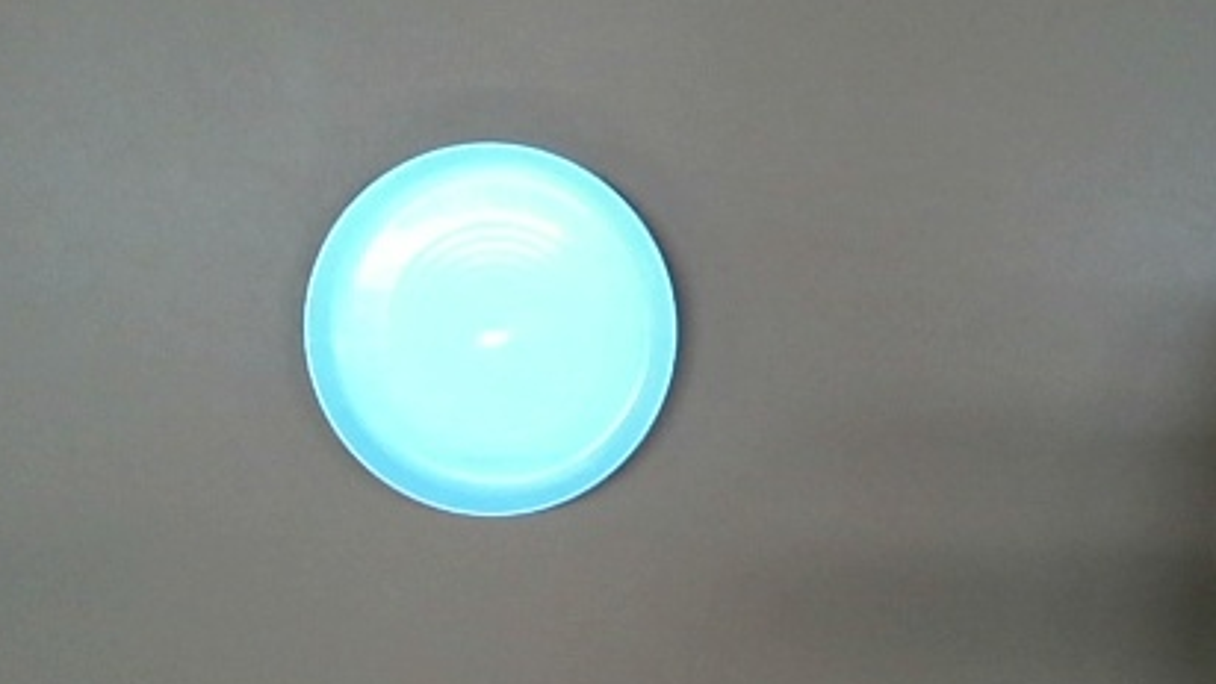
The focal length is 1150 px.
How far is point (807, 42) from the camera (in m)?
0.574
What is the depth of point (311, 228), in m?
0.582
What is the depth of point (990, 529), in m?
0.595
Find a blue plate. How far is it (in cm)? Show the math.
Location: (491, 328)
Edge pixels: (489, 142), (489, 514)
Apparent size = 514 - 142 = 372 px
Actual size: about 18.6 cm
Distance from the camera = focal length * actual size / apparent size = 1150 * 18.6 / 372 = 57.5 cm
